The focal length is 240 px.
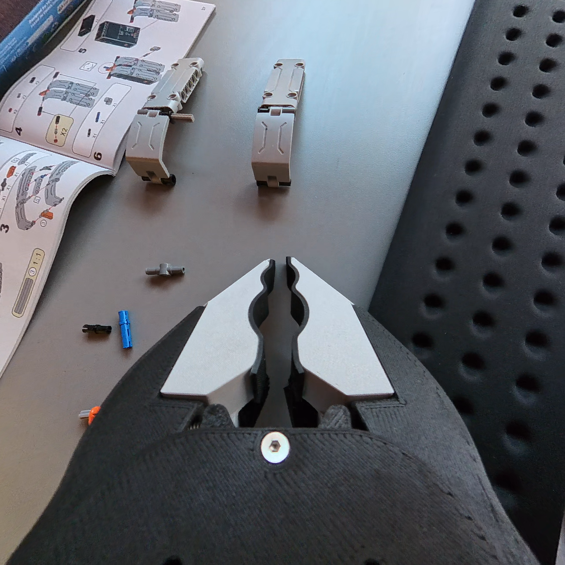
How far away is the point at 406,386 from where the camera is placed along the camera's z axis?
0.216 feet

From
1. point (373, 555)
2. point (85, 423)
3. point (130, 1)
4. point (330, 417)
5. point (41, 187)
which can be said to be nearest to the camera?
point (373, 555)

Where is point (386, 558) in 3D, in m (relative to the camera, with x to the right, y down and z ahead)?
(0.016, 0.043, 0.037)

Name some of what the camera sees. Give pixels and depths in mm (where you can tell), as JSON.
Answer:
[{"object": "open manual", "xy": [61, 122], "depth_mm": 188}, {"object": "grey table", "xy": [351, 101], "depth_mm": 181}, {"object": "orange connector", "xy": [91, 414]}, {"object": "small grey connector pin", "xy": [165, 269], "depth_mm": 154}]

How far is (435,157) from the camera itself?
0.146 metres

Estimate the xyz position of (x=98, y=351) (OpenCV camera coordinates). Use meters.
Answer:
(-0.118, 0.044, 0.152)

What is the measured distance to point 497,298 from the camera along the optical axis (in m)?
0.120

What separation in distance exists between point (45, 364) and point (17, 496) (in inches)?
2.83

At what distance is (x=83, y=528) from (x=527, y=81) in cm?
27.1

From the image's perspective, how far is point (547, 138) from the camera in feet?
0.449

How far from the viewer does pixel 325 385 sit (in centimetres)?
6.6

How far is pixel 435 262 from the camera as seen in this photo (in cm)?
12.8

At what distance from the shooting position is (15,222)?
16.3 centimetres

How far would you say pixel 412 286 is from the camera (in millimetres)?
126

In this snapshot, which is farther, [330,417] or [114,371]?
[114,371]

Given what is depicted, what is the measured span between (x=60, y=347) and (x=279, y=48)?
0.925 feet

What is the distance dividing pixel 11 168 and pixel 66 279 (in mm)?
92

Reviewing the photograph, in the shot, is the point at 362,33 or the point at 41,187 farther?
the point at 362,33
